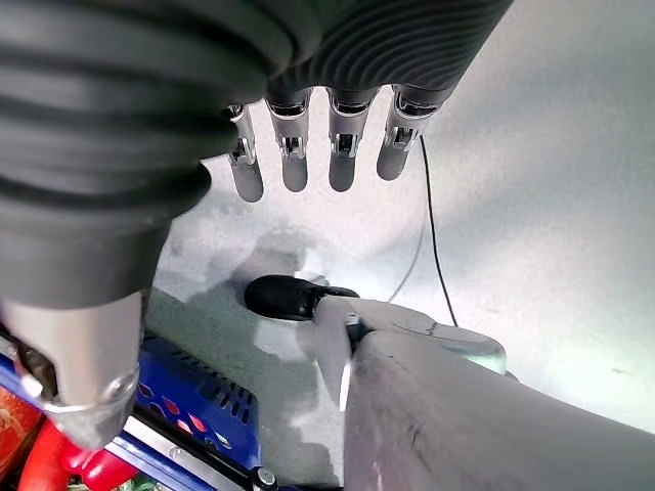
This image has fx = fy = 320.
Prompt: Camera-to-point (410, 394) range?
A. 23.1 cm B. 11.1 cm
Response: B. 11.1 cm

Prompt: Distance between point (220, 364) and point (332, 247) please
A. 15.4 cm B. 8.8 cm C. 46.4 cm D. 26.7 cm
Response: D. 26.7 cm

Prompt: I'd like the distance from the camera to point (255, 319).
A. 116.6 cm B. 79.0 cm C. 36.3 cm D. 53.6 cm
Response: D. 53.6 cm

Prompt: Give me the depth of point (548, 402).
A. 6.2 cm B. 9.9 cm
Response: B. 9.9 cm

